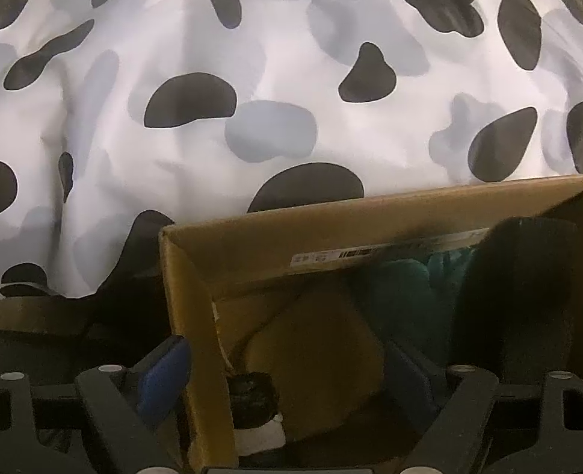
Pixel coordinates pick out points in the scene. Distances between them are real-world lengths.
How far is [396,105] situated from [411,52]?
1.52 inches

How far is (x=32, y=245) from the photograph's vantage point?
0.236 meters

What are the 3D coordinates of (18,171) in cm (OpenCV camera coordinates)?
(-15.1, -3.7, 21.3)

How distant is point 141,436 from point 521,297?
166 mm

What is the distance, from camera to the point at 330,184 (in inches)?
9.98

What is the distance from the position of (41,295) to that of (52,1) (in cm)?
19.5

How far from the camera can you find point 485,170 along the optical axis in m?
0.272

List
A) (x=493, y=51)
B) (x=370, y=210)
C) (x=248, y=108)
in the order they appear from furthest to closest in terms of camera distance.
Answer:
1. (x=493, y=51)
2. (x=248, y=108)
3. (x=370, y=210)

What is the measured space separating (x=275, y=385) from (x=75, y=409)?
0.237 m

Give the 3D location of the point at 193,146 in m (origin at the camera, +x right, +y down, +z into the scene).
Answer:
(-0.053, -0.049, 0.233)

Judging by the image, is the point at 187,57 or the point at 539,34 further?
the point at 539,34

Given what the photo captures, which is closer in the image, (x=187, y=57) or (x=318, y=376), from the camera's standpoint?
(x=187, y=57)

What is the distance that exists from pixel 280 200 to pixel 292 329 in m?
0.110

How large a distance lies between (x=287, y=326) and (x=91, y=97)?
0.669 feet

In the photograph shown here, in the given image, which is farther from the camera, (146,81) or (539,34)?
(539,34)

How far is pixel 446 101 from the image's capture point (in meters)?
0.256

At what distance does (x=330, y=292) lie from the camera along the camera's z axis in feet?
1.058

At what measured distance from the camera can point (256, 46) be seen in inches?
9.30

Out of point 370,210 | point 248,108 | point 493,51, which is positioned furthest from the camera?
point 493,51

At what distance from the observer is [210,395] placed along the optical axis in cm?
20.4

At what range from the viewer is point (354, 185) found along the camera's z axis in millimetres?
257

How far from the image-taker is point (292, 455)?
0.920 feet

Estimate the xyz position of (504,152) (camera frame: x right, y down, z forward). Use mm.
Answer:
(142, -56, 271)
